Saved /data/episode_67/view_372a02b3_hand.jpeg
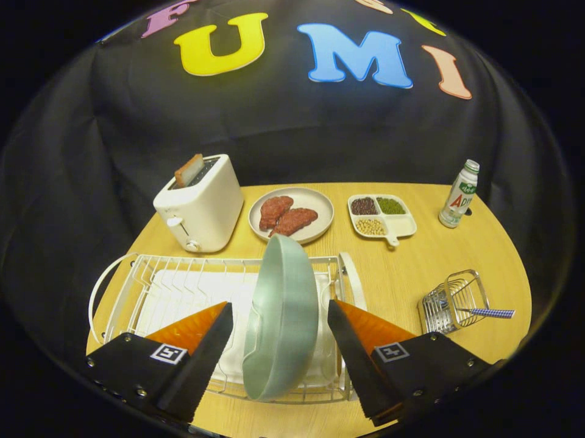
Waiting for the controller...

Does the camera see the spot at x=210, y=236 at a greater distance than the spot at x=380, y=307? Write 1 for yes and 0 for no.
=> 1
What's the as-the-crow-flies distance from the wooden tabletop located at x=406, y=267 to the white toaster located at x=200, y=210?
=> 40.8 centimetres.
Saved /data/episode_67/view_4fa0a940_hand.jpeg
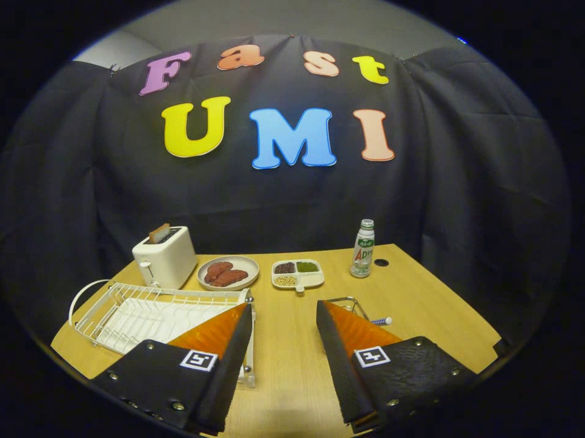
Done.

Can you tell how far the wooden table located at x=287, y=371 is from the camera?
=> 24.5 centimetres.
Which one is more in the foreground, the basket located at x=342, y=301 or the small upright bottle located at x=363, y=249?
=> The basket.
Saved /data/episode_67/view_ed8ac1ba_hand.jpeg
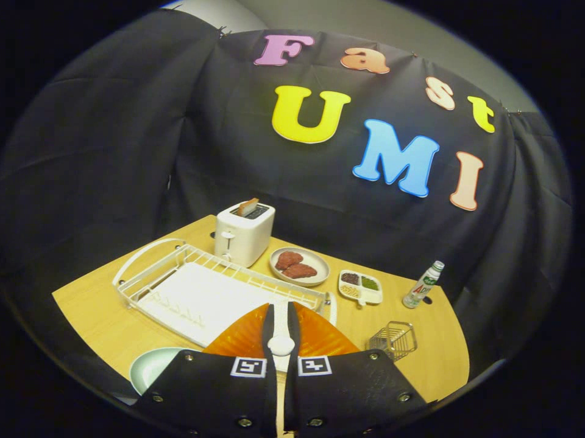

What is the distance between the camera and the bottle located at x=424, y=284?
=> 48.5 centimetres.
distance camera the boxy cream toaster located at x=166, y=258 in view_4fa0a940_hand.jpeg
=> 45.3 centimetres.
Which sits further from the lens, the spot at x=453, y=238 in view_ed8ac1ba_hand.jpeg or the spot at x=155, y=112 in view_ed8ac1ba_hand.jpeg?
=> The spot at x=453, y=238 in view_ed8ac1ba_hand.jpeg.
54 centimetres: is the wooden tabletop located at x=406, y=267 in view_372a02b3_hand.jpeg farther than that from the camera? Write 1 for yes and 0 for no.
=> 0
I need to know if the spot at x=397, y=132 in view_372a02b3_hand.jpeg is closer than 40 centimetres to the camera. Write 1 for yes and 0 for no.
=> 0
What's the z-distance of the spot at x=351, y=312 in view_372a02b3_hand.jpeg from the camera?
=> 11.8 centimetres.
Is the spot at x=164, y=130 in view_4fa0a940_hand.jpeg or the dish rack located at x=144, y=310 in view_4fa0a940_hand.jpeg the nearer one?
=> The dish rack located at x=144, y=310 in view_4fa0a940_hand.jpeg.
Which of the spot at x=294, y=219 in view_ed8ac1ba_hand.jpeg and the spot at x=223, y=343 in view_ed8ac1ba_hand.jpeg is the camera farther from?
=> The spot at x=294, y=219 in view_ed8ac1ba_hand.jpeg.
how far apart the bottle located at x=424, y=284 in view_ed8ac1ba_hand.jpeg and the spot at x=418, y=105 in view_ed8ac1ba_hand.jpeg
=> 86.1 centimetres.
